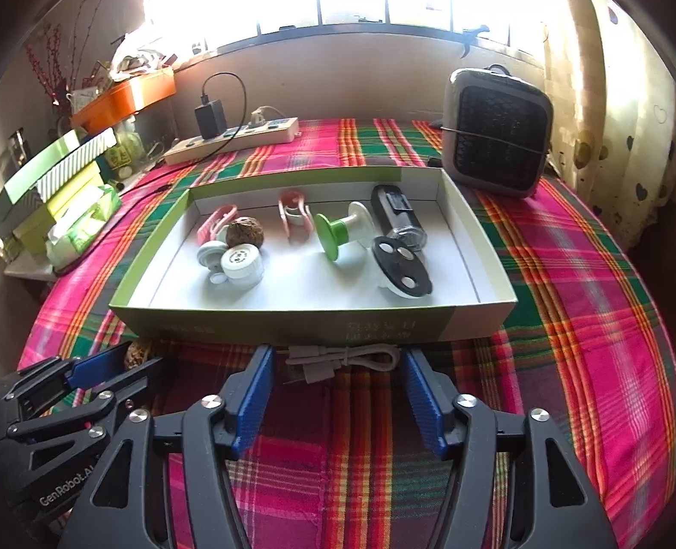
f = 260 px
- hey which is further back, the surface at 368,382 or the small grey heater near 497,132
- the small grey heater near 497,132
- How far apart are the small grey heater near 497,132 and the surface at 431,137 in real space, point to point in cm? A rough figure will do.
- roughly 20 cm
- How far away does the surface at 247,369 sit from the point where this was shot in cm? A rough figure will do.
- roughly 9 cm
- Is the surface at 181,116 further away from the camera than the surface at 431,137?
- yes
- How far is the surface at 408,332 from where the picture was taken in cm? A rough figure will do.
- roughly 13 cm
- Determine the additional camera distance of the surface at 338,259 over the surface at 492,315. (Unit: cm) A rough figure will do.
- roughly 7 cm
